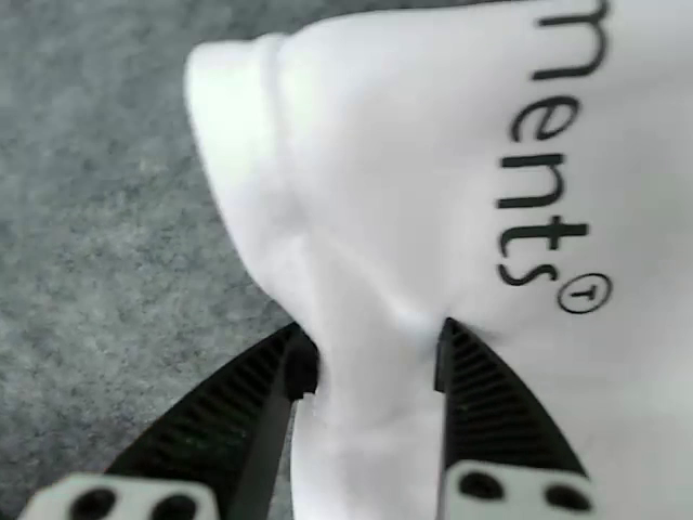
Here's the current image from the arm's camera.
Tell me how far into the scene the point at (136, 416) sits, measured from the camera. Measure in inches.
About 5.0 inches.

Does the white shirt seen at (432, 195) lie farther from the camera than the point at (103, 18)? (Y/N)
Y.

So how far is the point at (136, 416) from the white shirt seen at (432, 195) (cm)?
About 9.3 centimetres.

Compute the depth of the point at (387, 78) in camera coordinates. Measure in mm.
About 101 millimetres.

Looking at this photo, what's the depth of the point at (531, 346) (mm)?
About 125 millimetres.

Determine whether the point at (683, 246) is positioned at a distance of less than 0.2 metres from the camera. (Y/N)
Y.

